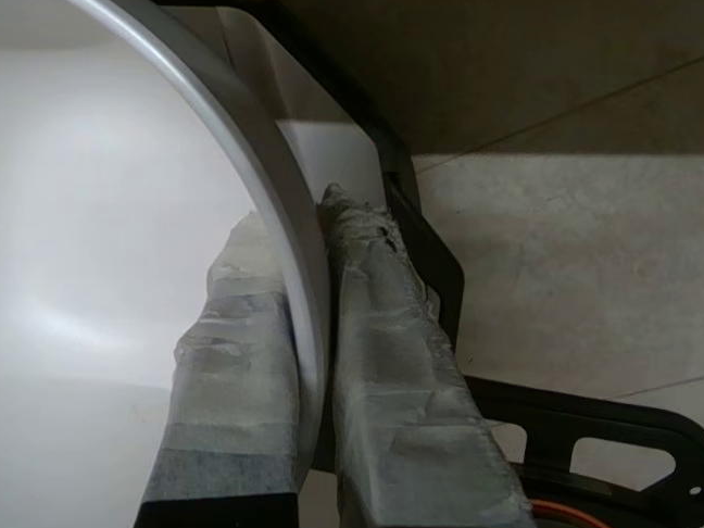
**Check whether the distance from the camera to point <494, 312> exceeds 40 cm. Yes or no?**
Yes.

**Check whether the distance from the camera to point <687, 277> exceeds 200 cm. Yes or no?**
No.

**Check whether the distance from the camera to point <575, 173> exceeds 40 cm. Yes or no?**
Yes.

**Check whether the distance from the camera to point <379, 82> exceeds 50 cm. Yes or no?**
Yes.

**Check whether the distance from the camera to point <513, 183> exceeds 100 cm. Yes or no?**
No.

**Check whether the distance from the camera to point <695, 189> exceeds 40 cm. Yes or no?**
Yes.

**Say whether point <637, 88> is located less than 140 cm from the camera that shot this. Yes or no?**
Yes.

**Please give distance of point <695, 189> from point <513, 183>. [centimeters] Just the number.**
15.9

